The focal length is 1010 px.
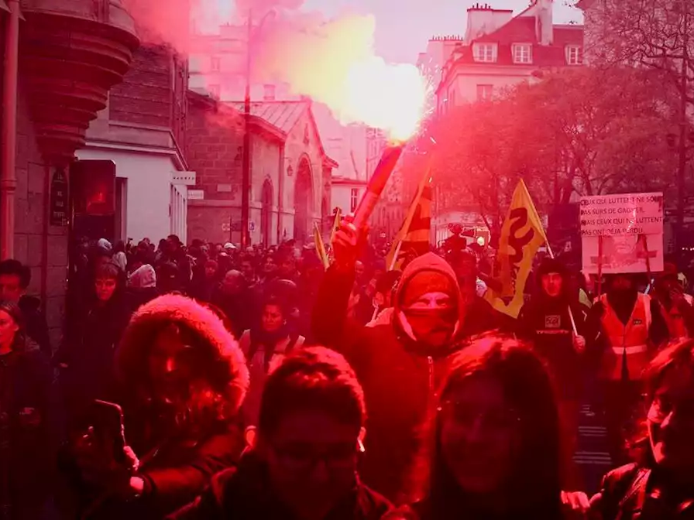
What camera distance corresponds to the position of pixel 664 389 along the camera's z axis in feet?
9.27

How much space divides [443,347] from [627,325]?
157 inches

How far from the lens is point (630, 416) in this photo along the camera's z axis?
764cm

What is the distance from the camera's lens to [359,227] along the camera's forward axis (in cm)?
475

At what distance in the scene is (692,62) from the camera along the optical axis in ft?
80.2

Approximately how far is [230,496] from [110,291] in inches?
204

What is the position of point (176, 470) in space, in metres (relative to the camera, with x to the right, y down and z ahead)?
(-0.55, 0.68, 3.23)

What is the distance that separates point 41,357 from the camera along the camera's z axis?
618cm

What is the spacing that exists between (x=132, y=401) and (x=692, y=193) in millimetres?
35957

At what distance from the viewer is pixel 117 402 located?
3491 mm

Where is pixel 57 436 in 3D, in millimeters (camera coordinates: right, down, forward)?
(-2129, 1303, 7441)

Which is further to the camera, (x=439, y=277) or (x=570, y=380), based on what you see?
(x=570, y=380)

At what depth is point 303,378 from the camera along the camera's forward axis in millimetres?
2638

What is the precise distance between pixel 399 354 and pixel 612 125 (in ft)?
112

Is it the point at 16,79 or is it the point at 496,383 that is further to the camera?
the point at 16,79

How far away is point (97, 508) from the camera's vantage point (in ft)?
9.08

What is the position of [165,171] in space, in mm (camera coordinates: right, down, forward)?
(-5161, -2521, 28698)

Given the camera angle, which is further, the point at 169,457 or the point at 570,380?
the point at 570,380

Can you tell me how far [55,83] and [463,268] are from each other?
183 inches

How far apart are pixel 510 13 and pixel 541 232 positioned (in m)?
69.1

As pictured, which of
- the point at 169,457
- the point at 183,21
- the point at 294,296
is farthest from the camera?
the point at 183,21

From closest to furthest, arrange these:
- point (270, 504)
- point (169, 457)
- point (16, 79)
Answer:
point (270, 504) < point (169, 457) < point (16, 79)

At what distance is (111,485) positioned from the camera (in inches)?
105
